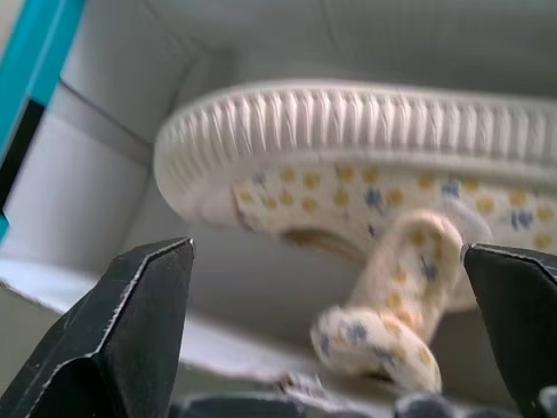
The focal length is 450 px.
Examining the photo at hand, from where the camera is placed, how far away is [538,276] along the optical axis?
0.236 feet

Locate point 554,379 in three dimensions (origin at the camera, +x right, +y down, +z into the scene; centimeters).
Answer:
(4.2, 2.6, 6.5)

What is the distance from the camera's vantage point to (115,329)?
0.06 metres

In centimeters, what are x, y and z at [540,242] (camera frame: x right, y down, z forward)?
(7.9, 1.0, 13.2)

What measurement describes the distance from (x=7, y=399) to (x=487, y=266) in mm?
84

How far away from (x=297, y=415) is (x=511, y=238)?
10.5 centimetres

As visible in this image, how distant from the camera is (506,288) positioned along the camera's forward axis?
0.08 meters

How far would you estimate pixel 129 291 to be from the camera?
6.9 centimetres

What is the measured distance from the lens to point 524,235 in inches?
5.24

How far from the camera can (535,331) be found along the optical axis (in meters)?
0.07

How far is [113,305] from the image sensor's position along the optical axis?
6.7cm

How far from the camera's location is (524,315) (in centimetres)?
7.5

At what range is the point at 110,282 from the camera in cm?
7.4

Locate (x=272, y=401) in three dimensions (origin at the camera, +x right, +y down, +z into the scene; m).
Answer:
(-0.001, 0.024, 0.055)

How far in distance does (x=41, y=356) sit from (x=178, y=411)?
0.02m
